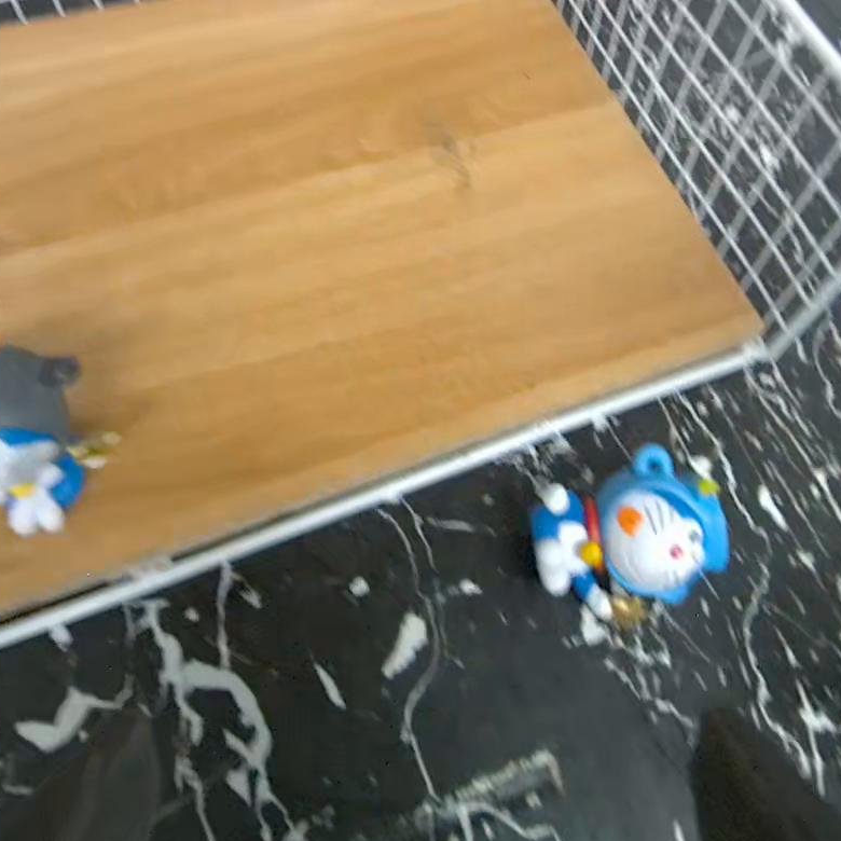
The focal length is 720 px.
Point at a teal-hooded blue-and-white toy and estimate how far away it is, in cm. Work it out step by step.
Pixel: (633, 545)
Edge pixels: (535, 555), (722, 510)
Span in pixels = sqrt((722 - 535)^2 + (555 - 510)^2) = 192 px
Real span ≈ 4.5 cm
Depth = focal length * real span / span in pixels = 720 * 4.5 / 192 = 16.9 cm
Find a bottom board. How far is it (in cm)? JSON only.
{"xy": [345, 230], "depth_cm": 22.3}
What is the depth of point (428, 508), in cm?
19.6
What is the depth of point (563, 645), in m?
0.18
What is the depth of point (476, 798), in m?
0.17
